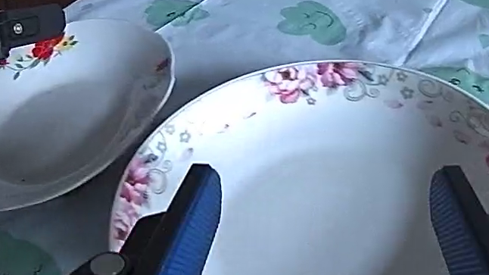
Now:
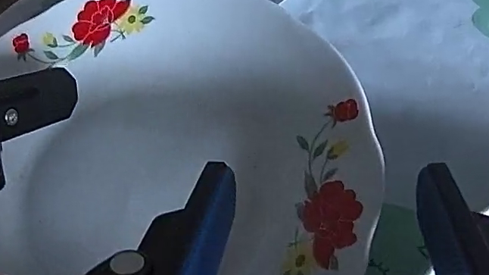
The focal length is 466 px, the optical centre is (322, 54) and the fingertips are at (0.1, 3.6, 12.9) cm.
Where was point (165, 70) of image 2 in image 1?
[82, 68]
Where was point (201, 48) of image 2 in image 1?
[101, 53]
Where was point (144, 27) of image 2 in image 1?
[72, 47]
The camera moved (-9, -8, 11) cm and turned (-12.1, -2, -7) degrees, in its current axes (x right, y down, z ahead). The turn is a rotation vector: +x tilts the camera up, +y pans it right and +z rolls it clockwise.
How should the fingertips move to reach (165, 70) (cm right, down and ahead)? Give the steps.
Same point in image 1: (82, 68)
Lens distortion: large, but it has little effect on this depth
With the camera's turn undone = (82, 68) rotated by (12.1, 2, 7) degrees = (103, -59)
Shift in y = -59 − 70 = -129 px
Pixels from centre = -59 − 54 = -113 px
Depth = (focal length × move down − pixels from centre × move ahead) ÷ shift = (466 × (-8) − (-113) × 11) ÷ (-129) = (-3728 − (-1243)) ÷ (-129) = -2485 ÷ (-129) = 19.3 cm
Right of the camera ≈ -6.8 cm
Down from the camera ≈ 0.7 cm
From the fingertips = (right, down, depth) − fingertips = (-6.8, 0.7, 19.3) − (0.1, 3.6, 12.9) = (-6.9, -2.9, 6.4) cm
Between the fingers? no
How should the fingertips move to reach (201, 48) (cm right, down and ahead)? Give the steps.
Same point in image 1: (101, 53)
Lens distortion: large, but it has little effect on this depth
With the camera's turn undone = (101, 53) rotated by (12.1, 2, 7) degrees = (122, -73)
Shift in y = -73 − 48 = -121 px
Pixels from centre = -73 − 54 = -127 px
Depth = (focal length × move down − pixels from centre × move ahead) ÷ shift = (466 × (-8) − (-127) × 11) ÷ (-121) = (-3728 − (-1397)) ÷ (-121) = -2331 ÷ (-121) = 19.3 cm
Right of the camera = (x − centre x) × depth ÷ focal length = (201 − 322) × 19.3 ÷ 466 = -5.0 cm
Down from the camera = (y − centre y) × depth ÷ focal length = (48 − 54) × 19.3 ÷ 466 = -0.2 cm
From the fingertips = (right, down, depth) − fingertips = (-5.0, -0.2, 19.3) − (0.1, 3.6, 12.9) = (-5.1, -3.8, 6.4) cm
Between the fingers? no
